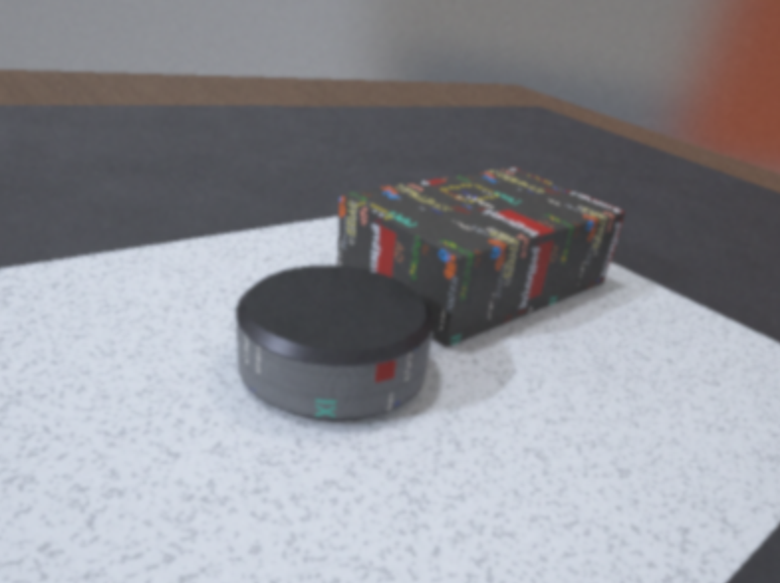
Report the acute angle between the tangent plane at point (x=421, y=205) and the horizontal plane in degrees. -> 0 degrees.
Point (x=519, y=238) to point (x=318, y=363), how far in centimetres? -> 13.7 centimeters.
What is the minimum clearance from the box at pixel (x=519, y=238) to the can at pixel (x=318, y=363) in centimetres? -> 1.5 centimeters.
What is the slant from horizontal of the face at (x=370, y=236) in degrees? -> 90 degrees.
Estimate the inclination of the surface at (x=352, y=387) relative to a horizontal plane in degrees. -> 90 degrees.
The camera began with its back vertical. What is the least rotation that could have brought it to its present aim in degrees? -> 27 degrees.
